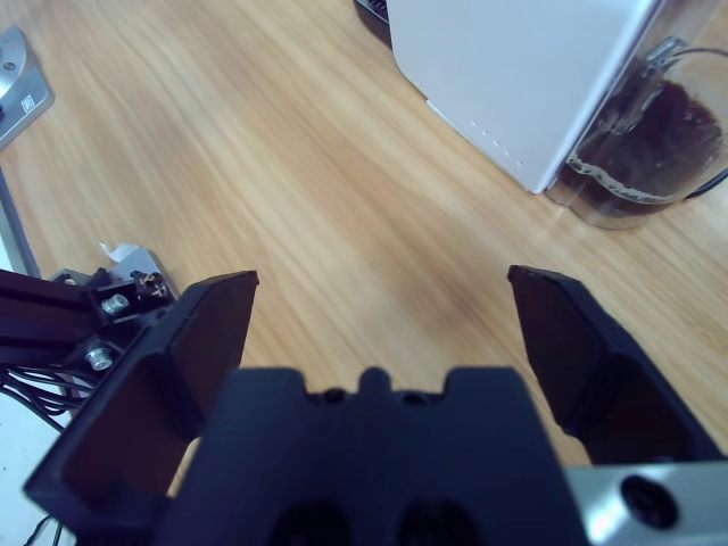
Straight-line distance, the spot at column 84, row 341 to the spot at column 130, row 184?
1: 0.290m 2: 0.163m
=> 2
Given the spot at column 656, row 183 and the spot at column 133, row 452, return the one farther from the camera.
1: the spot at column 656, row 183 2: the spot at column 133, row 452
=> 1
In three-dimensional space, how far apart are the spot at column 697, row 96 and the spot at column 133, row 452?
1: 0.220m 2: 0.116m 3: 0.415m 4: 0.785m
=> 1
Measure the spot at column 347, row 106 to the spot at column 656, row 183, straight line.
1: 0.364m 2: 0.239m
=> 2
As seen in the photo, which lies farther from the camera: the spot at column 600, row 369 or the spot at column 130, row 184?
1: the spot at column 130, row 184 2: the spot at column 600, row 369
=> 1
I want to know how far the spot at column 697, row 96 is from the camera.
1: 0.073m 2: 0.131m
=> 2
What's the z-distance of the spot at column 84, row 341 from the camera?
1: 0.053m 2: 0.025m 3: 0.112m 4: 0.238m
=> 4
